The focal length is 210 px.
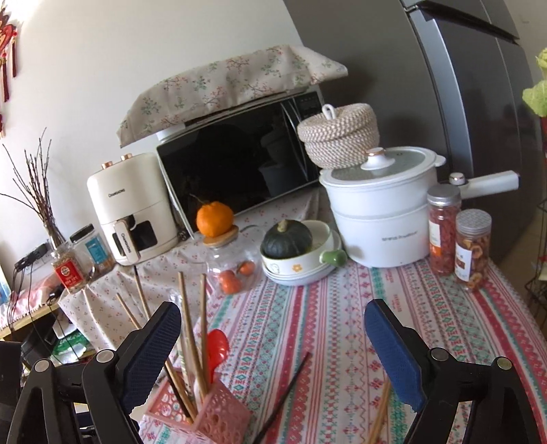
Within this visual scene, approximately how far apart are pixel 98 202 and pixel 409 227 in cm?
76.9

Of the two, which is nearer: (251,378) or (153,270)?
(251,378)

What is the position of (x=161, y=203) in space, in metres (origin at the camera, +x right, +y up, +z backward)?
(-0.329, 0.076, -0.680)

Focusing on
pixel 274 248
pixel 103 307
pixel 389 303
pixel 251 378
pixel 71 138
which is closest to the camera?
pixel 251 378

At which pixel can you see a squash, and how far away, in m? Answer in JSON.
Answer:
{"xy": [297, 252], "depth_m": 0.482}

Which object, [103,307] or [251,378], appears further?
[103,307]

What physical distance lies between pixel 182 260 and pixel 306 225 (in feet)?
1.217

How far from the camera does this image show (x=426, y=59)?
1.355 ft

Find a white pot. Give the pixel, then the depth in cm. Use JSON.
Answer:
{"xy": [379, 222], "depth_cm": 39.7}

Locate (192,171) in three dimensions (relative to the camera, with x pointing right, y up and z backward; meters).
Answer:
(-0.204, 0.144, -0.590)

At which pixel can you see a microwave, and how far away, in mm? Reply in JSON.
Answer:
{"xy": [239, 160], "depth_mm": 625}

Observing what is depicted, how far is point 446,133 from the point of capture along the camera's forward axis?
48.2 centimetres

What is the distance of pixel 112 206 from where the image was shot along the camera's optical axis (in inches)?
23.46

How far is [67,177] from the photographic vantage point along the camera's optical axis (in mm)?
727

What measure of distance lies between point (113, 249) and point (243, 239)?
0.423m

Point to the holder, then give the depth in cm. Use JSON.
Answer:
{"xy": [208, 416], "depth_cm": 20.0}

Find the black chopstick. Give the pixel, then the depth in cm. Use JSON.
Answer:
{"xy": [284, 396], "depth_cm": 28.4}

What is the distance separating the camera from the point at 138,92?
0.749 metres

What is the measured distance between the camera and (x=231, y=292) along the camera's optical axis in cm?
54.9

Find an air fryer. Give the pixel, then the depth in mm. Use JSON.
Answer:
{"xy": [130, 208], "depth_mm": 613}

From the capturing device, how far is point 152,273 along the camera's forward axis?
0.666 meters

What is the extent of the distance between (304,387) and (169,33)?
1163 millimetres

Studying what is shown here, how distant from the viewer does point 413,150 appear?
0.452 metres
